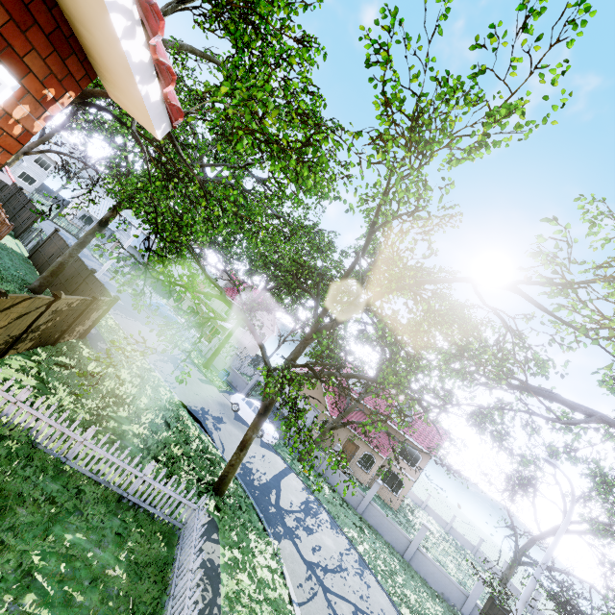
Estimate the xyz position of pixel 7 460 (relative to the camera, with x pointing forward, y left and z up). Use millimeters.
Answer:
(6465, 6313, -3222)

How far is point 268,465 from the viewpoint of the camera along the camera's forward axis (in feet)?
58.0

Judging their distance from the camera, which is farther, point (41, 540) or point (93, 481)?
point (93, 481)

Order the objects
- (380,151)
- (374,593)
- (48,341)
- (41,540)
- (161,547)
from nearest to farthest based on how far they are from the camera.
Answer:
1. (380,151)
2. (41,540)
3. (161,547)
4. (48,341)
5. (374,593)

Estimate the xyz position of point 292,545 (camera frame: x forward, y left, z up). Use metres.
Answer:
(12.05, 0.58, -9.32)

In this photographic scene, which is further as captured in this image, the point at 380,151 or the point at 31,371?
the point at 31,371

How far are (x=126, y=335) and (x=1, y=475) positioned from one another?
1554cm

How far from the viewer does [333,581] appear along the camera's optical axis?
11.8 metres

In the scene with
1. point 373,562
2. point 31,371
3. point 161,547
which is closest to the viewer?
point 161,547

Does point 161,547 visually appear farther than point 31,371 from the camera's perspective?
No

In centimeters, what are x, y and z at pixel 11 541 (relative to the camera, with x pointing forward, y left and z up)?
(531, 512, -404)

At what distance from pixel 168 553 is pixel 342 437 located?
85.4ft

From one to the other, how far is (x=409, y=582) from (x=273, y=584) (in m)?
11.9

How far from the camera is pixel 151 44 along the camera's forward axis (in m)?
2.29

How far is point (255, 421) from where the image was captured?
11906 mm

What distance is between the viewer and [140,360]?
18.2 metres

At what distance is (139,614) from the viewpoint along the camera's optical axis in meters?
5.73

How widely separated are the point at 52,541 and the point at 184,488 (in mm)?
4700

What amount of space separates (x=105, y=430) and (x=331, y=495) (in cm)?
1550

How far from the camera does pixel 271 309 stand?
28.3 m

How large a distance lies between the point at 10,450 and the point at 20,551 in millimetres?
2622

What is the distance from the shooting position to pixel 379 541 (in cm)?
1945

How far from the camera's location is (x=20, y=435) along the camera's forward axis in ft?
24.0
